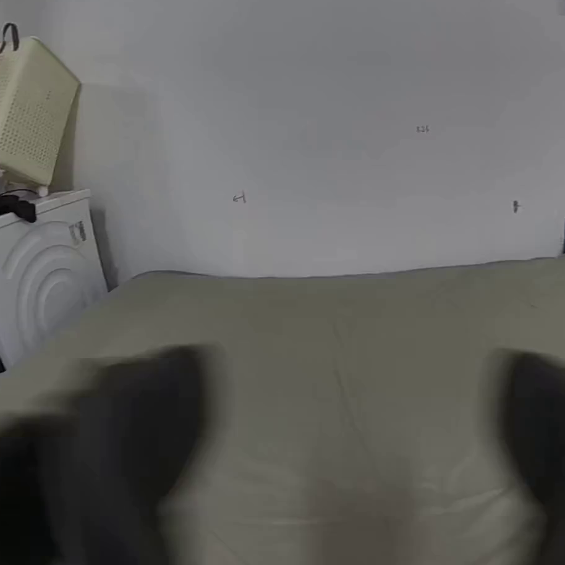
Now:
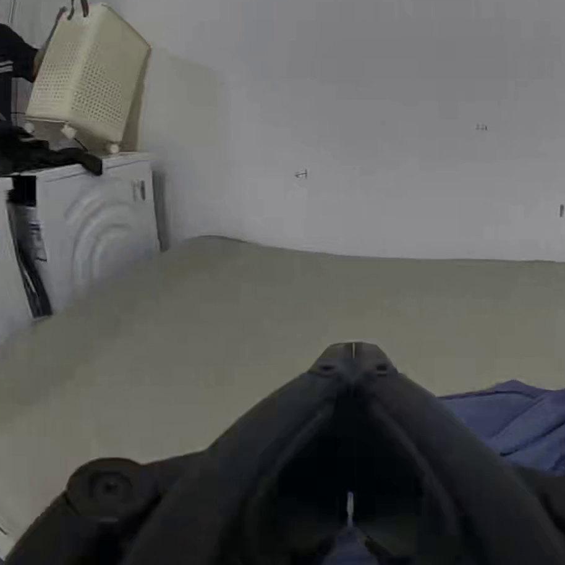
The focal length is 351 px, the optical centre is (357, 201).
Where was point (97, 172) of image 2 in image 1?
[31, 219]
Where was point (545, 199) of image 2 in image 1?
[498, 197]
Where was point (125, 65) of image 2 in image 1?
[54, 101]
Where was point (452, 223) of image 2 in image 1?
[401, 233]
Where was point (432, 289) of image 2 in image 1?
[382, 309]
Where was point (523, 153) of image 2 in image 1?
[470, 152]
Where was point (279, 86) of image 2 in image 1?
[208, 107]
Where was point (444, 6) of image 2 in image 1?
[373, 6]
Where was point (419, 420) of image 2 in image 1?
on the gripper
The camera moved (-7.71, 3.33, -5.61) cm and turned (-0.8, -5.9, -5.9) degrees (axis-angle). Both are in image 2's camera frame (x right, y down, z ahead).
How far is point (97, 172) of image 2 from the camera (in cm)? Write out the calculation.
Same point in image 1: (31, 219)
Lens distortion: too large to triangulate
Depth by eye: about 89.5 cm
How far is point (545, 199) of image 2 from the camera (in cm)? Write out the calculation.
Same point in image 1: (498, 197)
Lens distortion: too large to triangulate
Depth by eye: about 116.6 cm
